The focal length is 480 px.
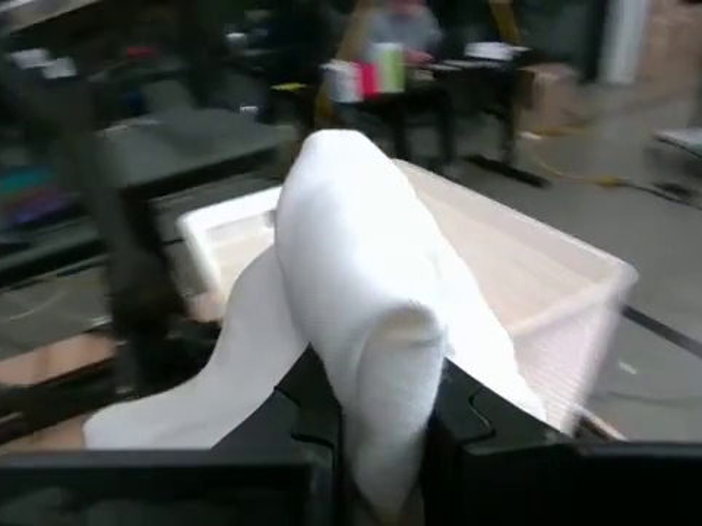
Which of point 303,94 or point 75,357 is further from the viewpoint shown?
point 303,94

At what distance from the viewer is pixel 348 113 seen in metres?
2.259

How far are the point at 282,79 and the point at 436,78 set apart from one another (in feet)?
3.090

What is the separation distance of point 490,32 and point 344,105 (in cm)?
128.5

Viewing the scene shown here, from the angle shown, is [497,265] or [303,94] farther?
[303,94]

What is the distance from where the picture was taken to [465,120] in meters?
4.010

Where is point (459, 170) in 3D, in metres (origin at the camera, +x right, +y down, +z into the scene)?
(0.753, -0.648, 3.347)

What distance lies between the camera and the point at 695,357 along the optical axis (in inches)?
68.58

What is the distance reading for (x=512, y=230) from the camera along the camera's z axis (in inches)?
18.97

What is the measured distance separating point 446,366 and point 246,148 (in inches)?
40.89

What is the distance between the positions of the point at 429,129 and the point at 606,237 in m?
1.735

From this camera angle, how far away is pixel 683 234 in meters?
2.433

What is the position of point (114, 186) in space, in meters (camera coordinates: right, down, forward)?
(-0.275, -0.089, 0.534)

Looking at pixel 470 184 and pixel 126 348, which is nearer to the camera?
pixel 126 348

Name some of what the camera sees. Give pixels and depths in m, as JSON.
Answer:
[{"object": "bin", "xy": [533, 285], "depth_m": 0.476}, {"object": "white cloth", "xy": [360, 322], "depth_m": 0.068}]

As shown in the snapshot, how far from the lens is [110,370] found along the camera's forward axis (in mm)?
621

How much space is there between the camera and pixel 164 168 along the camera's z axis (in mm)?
979

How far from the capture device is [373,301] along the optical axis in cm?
6.7
